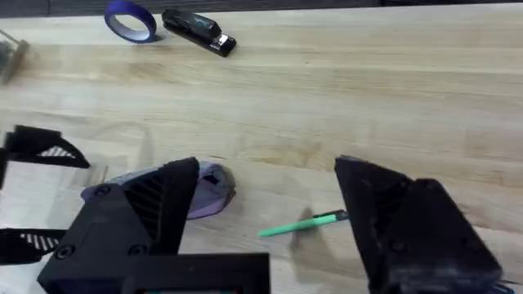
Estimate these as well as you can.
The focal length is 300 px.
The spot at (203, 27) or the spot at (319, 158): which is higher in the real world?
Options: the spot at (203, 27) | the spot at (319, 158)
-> the spot at (203, 27)
